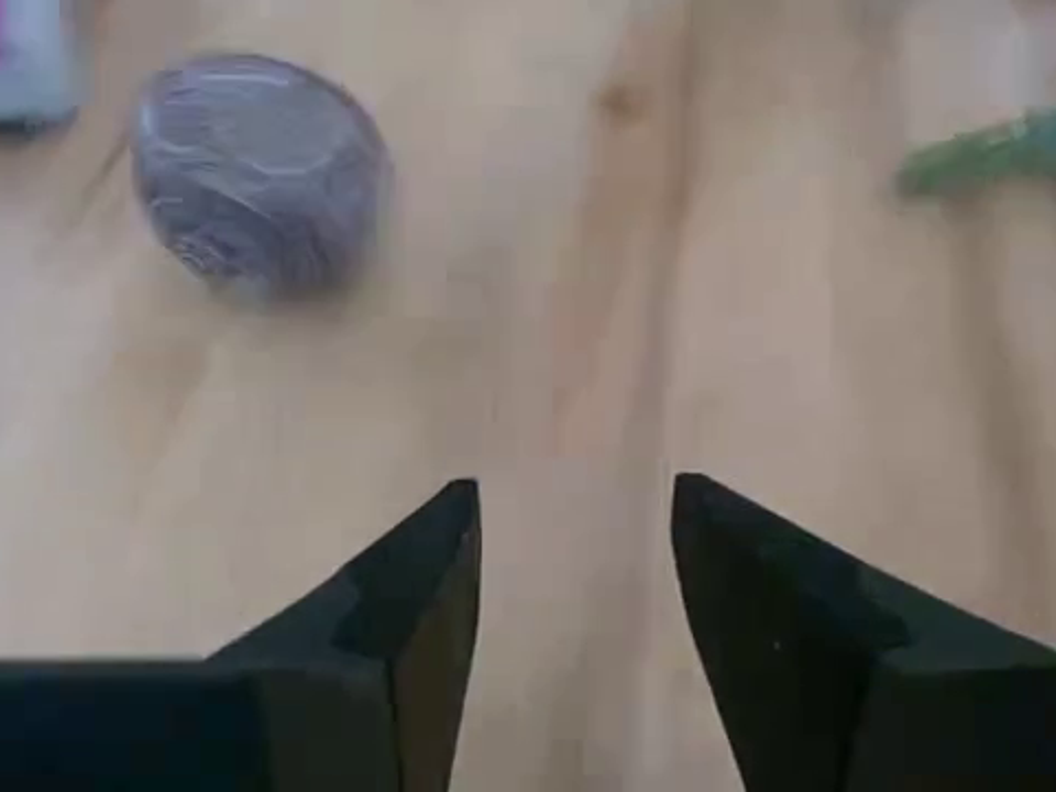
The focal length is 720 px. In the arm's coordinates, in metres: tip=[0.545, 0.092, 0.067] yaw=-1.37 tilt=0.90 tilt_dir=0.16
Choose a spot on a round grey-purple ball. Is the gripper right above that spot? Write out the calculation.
Round grey-purple ball: pixel (265, 170)
Going straight down, the gripper lands at: (545, 623)
Offset right in the picture ≈ -0.068 m
Offset up in the picture ≈ 0.091 m
Picture right, in the arm's axes = (cos(yaw), sin(yaw)) = (cos(-1.37), sin(-1.37)) = (0.199, -0.980)
Picture up, in the arm's axes = (-sin(yaw), cos(yaw)) = (0.980, 0.199)
Move = offset right × picture right + offset up × picture up = -0.068 × (0.199, -0.980) + 0.091 × (0.980, 0.199) = (0.076, 0.085) m
Target = tip + move = (0.545, 0.092) + (0.076, 0.085) = (0.621, 0.177) m
Length of the move = √(0.076² + 0.085²) = 0.114 m
Lined up (within 0.02 m)? 0.114 ≥ 0.02, so no
